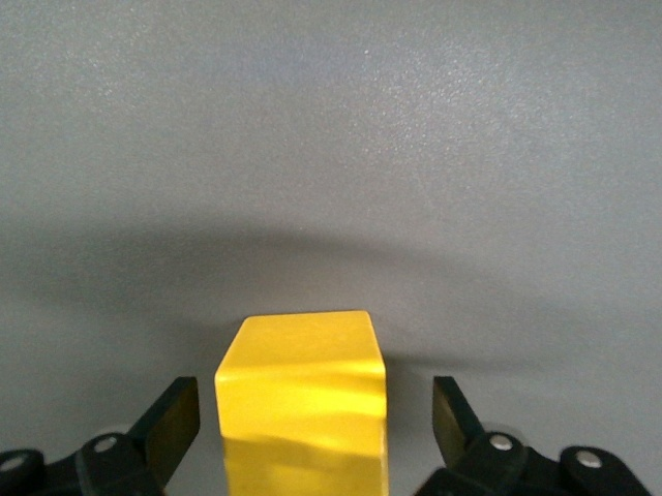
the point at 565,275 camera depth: 165 millimeters
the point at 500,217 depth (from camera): 160 millimeters
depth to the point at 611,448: 179 millimeters
